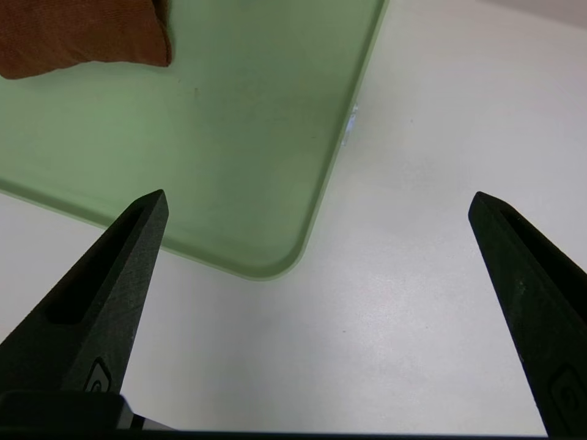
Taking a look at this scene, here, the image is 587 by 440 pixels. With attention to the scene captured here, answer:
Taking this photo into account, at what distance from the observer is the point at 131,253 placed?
0.093m

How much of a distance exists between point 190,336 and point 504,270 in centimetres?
25.6

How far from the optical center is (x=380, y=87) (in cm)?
27.6

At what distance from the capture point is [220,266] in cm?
29.5

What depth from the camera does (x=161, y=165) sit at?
0.952 feet

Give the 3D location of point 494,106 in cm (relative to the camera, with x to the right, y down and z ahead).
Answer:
(13.6, -7.8, 27.3)

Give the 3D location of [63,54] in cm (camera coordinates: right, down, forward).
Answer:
(-14.9, -10.7, 25.1)

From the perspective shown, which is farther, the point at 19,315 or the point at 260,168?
the point at 19,315

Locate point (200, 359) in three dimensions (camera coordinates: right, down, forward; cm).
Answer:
(-7.2, 10.8, 30.3)

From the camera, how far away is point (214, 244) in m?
0.294

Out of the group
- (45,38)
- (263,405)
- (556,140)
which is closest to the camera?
(45,38)

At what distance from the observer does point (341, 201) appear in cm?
28.5

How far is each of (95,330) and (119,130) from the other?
0.250 m

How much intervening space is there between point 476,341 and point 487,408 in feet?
0.171

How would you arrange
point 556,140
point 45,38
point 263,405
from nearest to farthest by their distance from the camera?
point 45,38
point 556,140
point 263,405

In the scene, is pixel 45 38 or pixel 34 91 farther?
pixel 34 91

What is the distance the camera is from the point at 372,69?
0.275 meters

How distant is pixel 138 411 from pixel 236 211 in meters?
0.180

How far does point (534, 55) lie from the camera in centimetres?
26.8

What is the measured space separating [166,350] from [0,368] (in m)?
0.258

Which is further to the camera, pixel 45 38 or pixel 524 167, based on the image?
pixel 524 167

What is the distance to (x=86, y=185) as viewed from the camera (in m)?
0.295

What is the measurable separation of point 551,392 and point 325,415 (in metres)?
0.254
